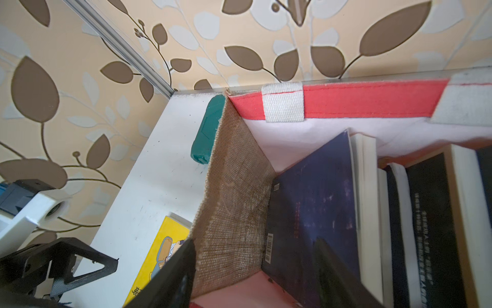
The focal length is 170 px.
If the dark book @ column 311, row 207 is tapped gently on its right side as the camera sees it, so it shifts a bit, are the yellow book @ column 173, row 232 and the dark book @ column 311, row 207 closer together or further apart afterwards?
[A] further apart
[B] closer together
[B]
To push the yellow book @ column 173, row 232 away from the dark book @ column 311, row 207, should I put my hand on the right or left side of the yellow book @ column 173, row 232, as seen from the camera?
[A] left
[B] right
[B]
If depth keying removed only the more distant of the dark book @ column 311, row 207 and the yellow book @ column 173, row 232, would the yellow book @ column 173, row 232 disappear from the picture?
[A] yes
[B] no
[A]
